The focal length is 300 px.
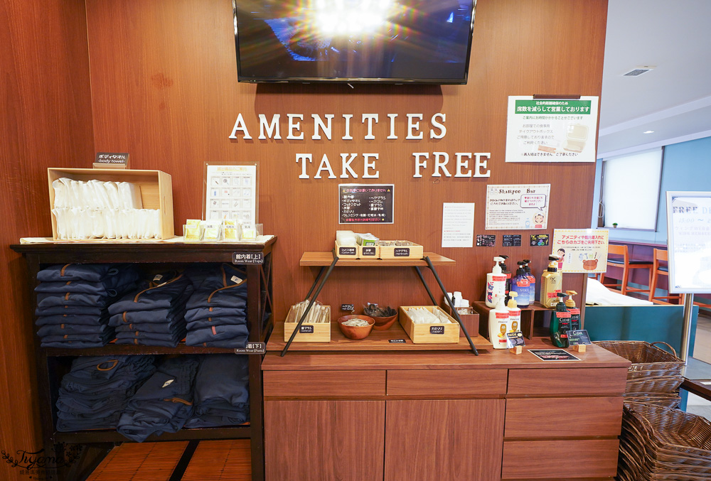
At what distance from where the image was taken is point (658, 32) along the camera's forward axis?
9.53ft

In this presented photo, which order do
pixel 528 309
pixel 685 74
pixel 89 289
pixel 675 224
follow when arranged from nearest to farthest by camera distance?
pixel 89 289
pixel 528 309
pixel 675 224
pixel 685 74

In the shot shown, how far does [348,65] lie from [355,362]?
1.68m

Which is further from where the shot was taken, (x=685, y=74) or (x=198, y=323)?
(x=685, y=74)

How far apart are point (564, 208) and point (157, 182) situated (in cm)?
266

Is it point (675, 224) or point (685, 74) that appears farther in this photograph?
point (685, 74)

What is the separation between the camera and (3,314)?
1.40m

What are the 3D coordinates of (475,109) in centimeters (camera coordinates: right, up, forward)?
(79, 86, 195)

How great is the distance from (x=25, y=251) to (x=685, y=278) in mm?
4133

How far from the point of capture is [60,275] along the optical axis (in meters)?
1.43

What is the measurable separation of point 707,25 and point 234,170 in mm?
4401

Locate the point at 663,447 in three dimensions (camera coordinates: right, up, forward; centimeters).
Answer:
(151, -102, 146)

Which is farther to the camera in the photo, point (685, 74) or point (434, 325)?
point (685, 74)

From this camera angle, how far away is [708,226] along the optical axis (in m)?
2.24

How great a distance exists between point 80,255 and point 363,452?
1754 mm

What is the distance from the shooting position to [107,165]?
1619 millimetres

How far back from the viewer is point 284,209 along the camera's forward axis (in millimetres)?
1963

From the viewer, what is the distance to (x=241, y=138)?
192 centimetres

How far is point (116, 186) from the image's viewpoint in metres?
1.67

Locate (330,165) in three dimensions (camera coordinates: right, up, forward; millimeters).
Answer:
(-166, 495, 1950)

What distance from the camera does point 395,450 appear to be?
160cm

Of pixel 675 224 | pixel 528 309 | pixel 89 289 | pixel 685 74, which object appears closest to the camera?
pixel 89 289

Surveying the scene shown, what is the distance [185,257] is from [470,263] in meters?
1.73
